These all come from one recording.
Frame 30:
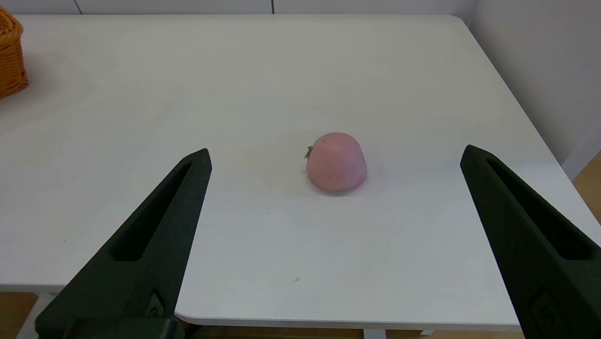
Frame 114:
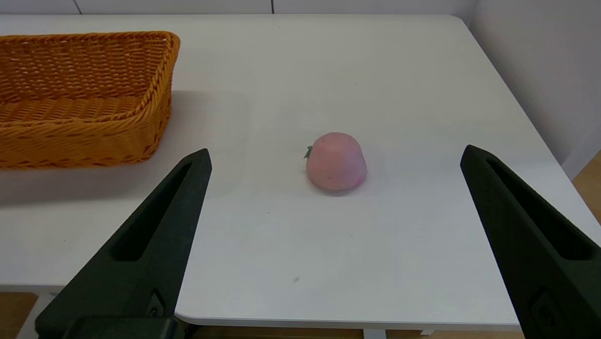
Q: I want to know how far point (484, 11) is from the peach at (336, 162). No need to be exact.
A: 49cm
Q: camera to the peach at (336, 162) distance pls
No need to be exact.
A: 32cm
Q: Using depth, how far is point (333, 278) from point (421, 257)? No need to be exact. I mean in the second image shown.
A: 8cm
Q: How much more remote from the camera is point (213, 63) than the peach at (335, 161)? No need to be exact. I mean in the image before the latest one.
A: 21cm
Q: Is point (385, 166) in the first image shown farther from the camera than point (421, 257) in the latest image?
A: Yes
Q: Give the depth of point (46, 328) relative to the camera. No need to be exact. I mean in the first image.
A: 6cm
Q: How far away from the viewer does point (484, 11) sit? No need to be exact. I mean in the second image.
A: 59cm
